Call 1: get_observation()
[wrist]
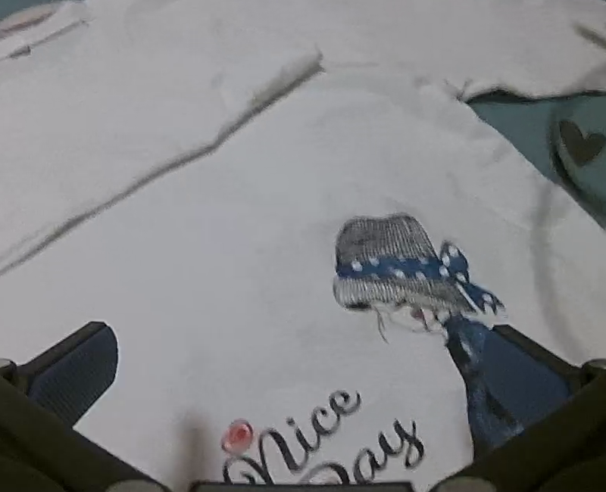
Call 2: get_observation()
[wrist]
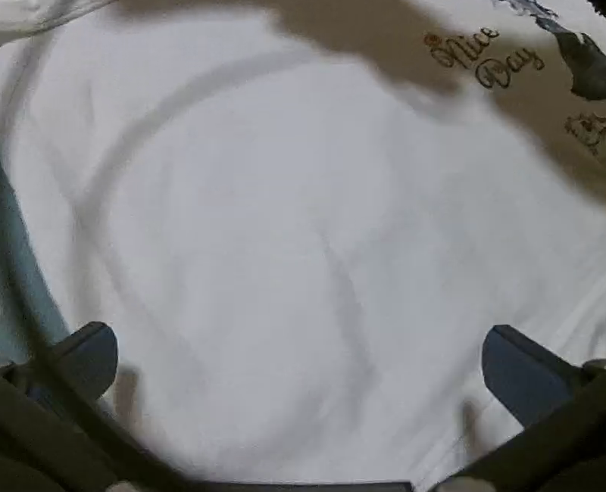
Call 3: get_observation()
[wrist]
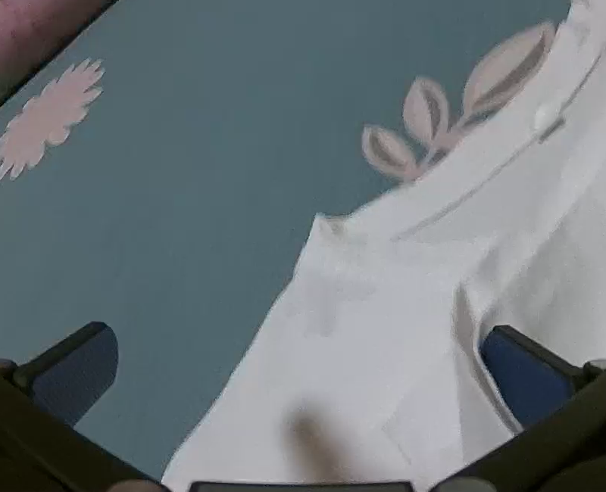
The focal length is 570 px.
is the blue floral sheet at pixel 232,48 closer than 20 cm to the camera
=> No.
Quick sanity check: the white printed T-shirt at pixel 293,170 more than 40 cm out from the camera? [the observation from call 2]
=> No.
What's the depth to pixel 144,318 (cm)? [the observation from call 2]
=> The camera sees pixel 144,318 at a depth of 18.1 cm.
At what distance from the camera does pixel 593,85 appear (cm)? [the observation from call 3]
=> Measured from the camera, pixel 593,85 is 21.3 cm away.
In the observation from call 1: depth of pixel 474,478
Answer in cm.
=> In camera coordinates, pixel 474,478 has a depth of 6.7 cm.
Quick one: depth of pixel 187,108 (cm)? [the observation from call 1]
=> Along the camera's viewing axis, pixel 187,108 is 30.5 cm out.
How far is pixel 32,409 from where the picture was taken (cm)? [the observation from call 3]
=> The camera's distance to pixel 32,409 comes out to 8.3 cm.
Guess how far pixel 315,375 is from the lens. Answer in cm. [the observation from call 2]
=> The distance between the lens and pixel 315,375 is 18.4 cm.
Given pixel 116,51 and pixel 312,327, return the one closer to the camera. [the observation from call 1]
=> Of pixel 312,327 and pixel 116,51, the one nearer the lens is pixel 312,327.
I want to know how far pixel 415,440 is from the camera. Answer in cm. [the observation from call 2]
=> The z-distance from the camera to pixel 415,440 is 17.9 cm.
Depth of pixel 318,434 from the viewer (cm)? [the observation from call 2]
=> Pixel 318,434 is at a depth of 17.4 cm.
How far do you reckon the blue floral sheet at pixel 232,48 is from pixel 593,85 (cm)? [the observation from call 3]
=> In the real scene, the blue floral sheet at pixel 232,48 and pixel 593,85 are separated by 24.7 cm, point to point.
